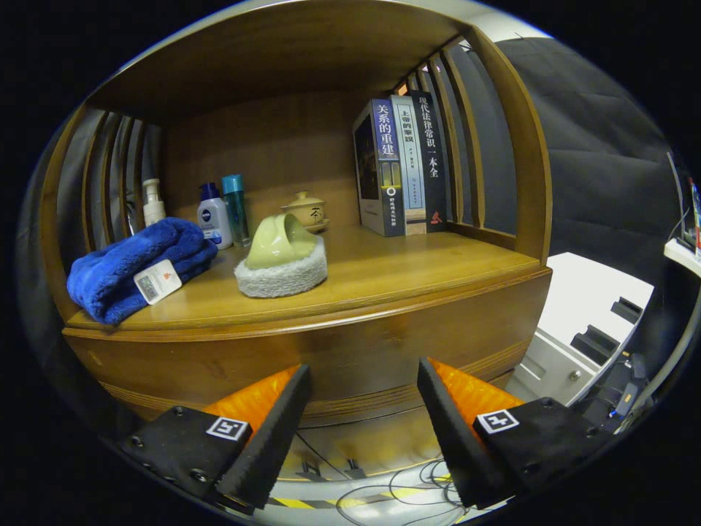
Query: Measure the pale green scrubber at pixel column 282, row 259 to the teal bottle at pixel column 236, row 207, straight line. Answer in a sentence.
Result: The actual distance between the pale green scrubber at pixel column 282, row 259 and the teal bottle at pixel column 236, row 207 is close to 28.5 cm.
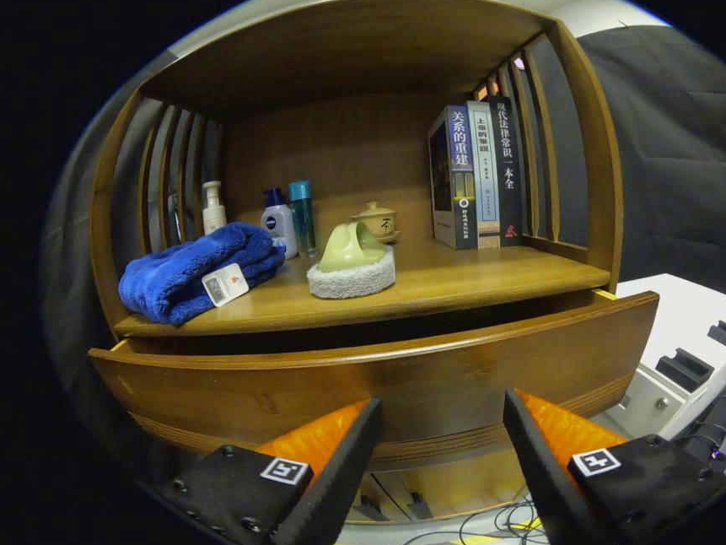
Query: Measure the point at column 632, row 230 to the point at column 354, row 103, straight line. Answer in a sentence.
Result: The actual distance between the point at column 632, row 230 and the point at column 354, row 103 is close to 108.7 cm.
